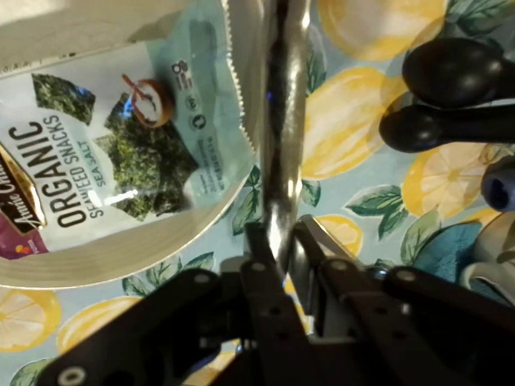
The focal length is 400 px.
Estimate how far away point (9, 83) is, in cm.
15.6
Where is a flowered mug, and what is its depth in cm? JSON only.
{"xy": [514, 247], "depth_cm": 32.0}
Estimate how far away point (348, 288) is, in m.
0.112
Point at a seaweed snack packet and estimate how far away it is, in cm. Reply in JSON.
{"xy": [90, 143], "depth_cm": 17.7}
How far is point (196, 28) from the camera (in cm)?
15.7
